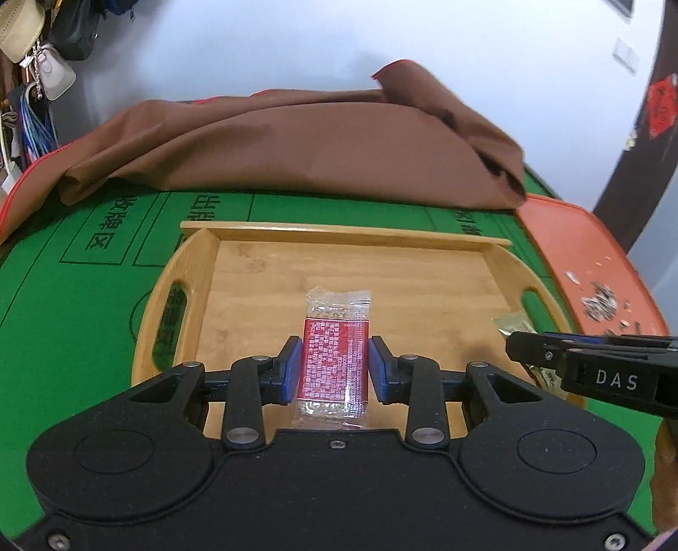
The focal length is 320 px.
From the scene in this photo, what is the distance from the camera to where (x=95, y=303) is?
0.240 meters

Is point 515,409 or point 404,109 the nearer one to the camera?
point 515,409

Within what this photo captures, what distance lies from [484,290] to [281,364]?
270mm

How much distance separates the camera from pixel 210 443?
0.056m

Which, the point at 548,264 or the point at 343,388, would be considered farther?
the point at 548,264

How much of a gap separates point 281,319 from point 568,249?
0.457m

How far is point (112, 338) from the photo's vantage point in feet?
0.726

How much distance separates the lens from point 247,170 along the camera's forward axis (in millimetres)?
374

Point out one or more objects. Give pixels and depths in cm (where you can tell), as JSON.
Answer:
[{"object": "brown cloth", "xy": [297, 144], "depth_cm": 38.5}, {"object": "red snack packet", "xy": [335, 360], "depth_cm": 14.8}, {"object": "green felt table", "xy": [64, 305]}, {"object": "wooden tray", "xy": [271, 276], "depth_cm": 28.5}]

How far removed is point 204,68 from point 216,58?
0.047 meters

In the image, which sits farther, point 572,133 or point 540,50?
point 572,133

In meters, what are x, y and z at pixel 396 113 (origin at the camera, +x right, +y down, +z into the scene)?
(0.099, -0.259, 0.483)

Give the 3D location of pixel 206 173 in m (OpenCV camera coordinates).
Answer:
(-0.169, -0.121, 0.370)

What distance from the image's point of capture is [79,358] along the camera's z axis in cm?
19.8

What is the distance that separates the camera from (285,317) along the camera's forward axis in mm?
256

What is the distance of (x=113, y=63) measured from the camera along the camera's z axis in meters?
0.617

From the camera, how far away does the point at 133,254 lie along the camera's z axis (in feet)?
0.960

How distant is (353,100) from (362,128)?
0.135 meters
